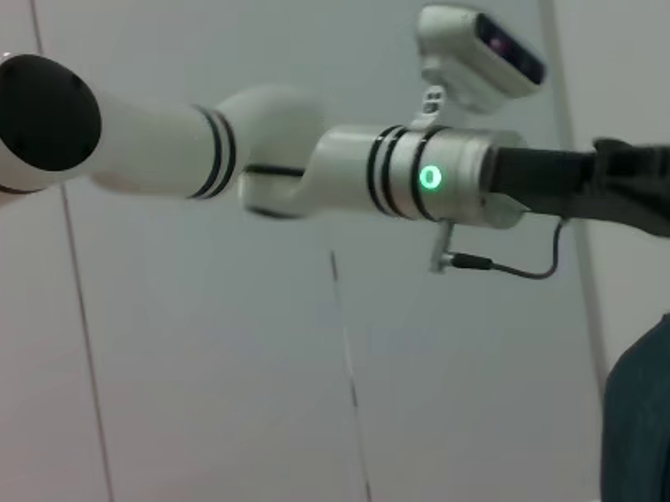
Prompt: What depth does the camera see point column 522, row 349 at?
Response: 142.4 cm

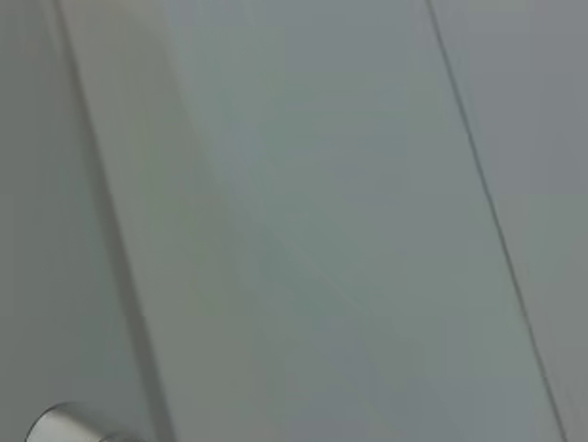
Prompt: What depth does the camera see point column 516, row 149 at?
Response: 57.8 cm

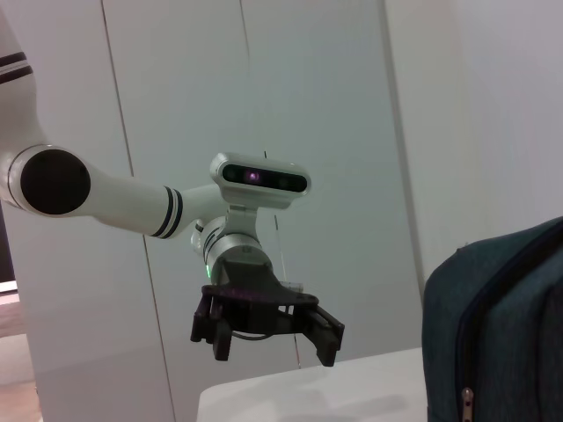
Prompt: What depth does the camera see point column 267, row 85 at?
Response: 138.7 cm

